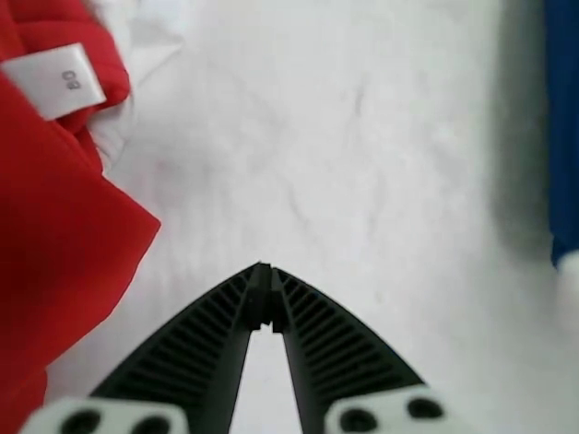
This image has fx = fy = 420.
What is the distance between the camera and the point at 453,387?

Somewhere near 0.185 m.

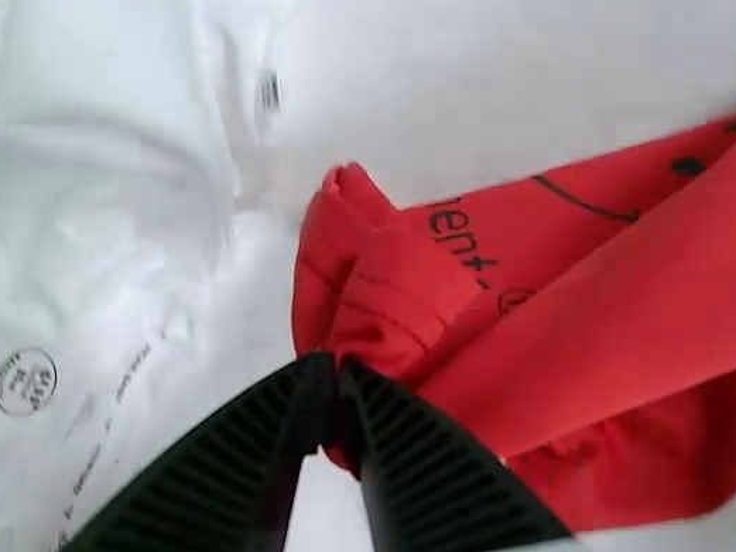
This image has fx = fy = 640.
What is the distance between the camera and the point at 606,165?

Somewhere near 0.245 m.

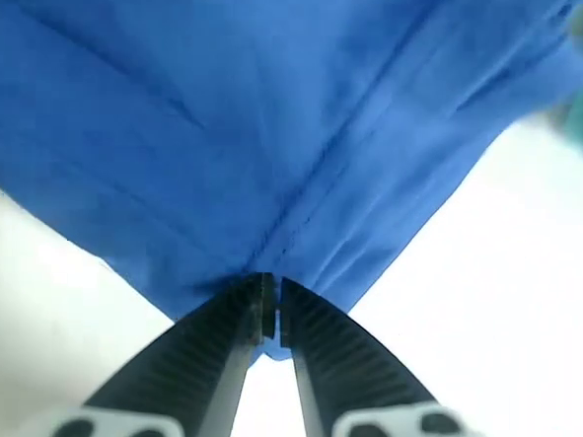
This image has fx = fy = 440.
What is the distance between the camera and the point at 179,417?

Somewhere near 0.079 m.

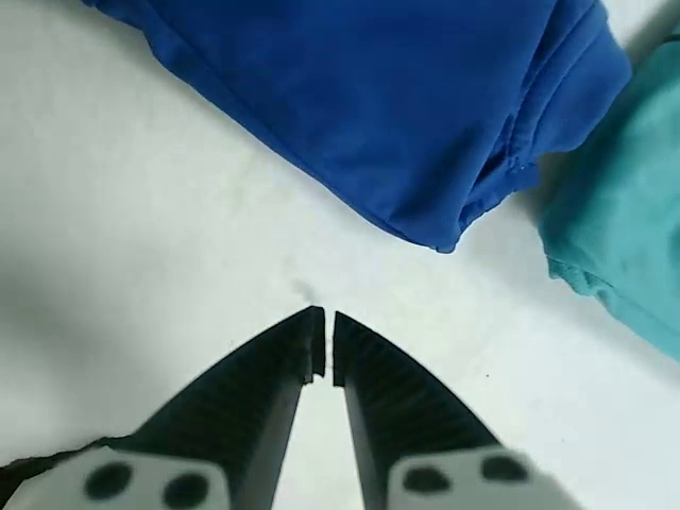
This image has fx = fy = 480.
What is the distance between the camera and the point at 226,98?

Somewhere near 0.170 m.

